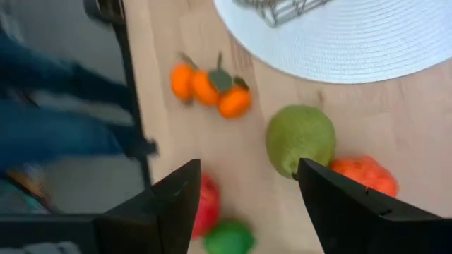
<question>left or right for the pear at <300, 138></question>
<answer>right</answer>
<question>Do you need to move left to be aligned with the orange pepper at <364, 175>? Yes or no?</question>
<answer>no</answer>
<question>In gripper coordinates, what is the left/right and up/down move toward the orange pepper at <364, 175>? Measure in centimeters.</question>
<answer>right 12.0 cm and down 6.2 cm</answer>
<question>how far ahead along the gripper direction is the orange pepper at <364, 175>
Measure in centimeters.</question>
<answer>9.1 cm</answer>
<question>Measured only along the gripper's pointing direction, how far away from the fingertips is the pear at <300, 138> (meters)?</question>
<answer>0.099 m</answer>
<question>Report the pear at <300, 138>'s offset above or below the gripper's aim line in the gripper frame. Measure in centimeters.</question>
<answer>down 2.7 cm</answer>
